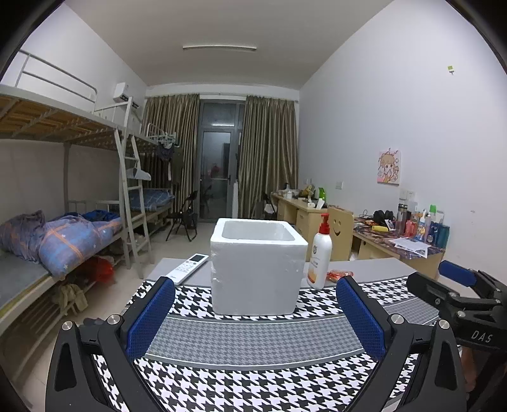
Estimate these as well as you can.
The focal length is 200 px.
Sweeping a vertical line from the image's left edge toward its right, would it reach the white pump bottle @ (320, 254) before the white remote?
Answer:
No
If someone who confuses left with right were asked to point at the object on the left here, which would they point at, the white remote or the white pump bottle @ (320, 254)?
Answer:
The white pump bottle
